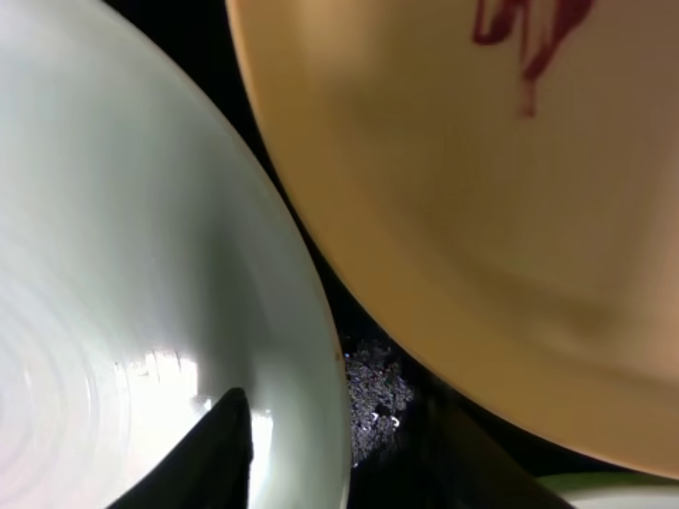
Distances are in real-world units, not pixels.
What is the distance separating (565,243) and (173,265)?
0.256 ft

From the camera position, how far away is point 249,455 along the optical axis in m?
0.092

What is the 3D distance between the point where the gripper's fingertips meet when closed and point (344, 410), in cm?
0.6

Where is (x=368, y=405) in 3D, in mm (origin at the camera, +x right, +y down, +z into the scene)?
(6, 33, 102)

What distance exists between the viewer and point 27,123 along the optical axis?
0.273 feet

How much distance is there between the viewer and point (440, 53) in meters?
0.084

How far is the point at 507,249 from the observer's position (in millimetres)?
93

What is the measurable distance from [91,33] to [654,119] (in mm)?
105

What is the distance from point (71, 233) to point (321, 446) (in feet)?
0.222

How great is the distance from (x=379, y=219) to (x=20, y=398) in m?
0.087

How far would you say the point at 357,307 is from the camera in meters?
0.097

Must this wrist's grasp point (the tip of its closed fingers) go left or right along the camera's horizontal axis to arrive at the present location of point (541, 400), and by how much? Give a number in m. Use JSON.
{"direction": "right", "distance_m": 0.042}

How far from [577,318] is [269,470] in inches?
2.88

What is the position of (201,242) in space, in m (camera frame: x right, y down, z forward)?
(-0.026, -0.002, 0.086)

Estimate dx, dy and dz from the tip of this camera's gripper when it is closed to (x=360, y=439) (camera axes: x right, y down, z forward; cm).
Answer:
(0.9, 0.7, 0.9)

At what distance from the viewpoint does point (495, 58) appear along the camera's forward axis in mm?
85

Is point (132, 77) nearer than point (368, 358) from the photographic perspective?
Yes

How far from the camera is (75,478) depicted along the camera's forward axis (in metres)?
0.104

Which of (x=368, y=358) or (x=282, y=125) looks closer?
(x=282, y=125)

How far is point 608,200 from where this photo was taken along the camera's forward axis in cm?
9.2

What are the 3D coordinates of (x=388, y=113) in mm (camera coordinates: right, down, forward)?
(9, -26, 85)

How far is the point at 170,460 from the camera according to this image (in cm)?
6.4

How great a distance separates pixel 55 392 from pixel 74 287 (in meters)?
0.025

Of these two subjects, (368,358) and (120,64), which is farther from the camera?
(368,358)
